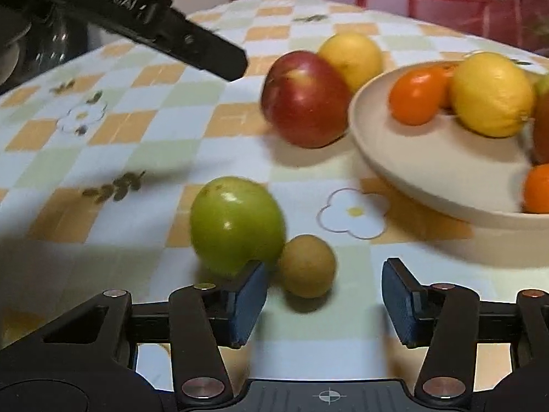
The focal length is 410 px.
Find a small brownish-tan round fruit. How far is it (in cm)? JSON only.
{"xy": [308, 262], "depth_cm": 15.0}
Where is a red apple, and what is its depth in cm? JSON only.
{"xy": [305, 96], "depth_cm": 24.9}
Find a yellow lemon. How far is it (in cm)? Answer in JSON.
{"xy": [491, 94], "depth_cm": 23.6}
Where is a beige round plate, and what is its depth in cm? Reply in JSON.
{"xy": [467, 175], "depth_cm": 23.9}
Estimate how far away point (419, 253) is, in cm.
19.8
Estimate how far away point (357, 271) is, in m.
0.191
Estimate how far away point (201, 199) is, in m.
0.178
